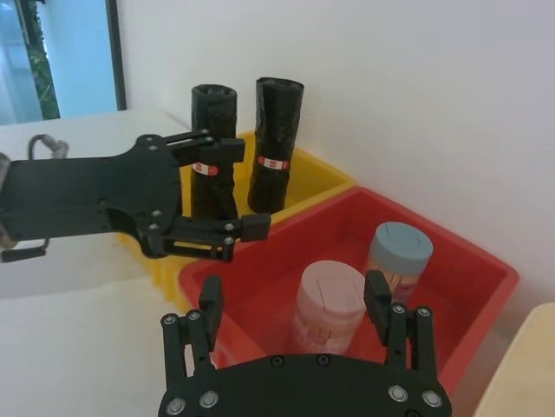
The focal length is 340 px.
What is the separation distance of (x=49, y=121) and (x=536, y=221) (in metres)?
0.70

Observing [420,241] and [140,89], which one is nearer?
[420,241]

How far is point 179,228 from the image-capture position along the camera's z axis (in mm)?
190

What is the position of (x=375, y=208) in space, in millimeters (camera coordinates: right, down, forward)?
(104, 0, 370)

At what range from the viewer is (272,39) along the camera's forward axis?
0.43 m

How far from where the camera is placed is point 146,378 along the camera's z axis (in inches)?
9.90

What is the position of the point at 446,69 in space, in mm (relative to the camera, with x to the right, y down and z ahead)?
(149, -123, 300)

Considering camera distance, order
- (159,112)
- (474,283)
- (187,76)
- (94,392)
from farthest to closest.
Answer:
(159,112) → (187,76) → (474,283) → (94,392)

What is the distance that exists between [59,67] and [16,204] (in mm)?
1367

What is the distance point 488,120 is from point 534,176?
60mm

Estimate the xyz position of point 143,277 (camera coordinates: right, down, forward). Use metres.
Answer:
(-0.130, 0.066, 0.324)

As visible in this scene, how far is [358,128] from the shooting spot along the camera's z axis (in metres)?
0.38

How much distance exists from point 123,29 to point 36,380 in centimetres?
69.8

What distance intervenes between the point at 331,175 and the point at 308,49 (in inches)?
5.87

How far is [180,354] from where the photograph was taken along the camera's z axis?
0.411ft

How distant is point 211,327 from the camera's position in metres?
0.14

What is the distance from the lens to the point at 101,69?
907 mm

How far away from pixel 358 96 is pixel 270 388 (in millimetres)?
332

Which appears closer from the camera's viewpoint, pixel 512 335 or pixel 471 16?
pixel 471 16

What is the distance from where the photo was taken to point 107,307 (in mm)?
295

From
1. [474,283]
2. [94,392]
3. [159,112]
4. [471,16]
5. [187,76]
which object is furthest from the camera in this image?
[159,112]

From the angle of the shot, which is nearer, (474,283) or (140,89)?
(474,283)

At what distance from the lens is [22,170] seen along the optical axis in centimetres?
19.5
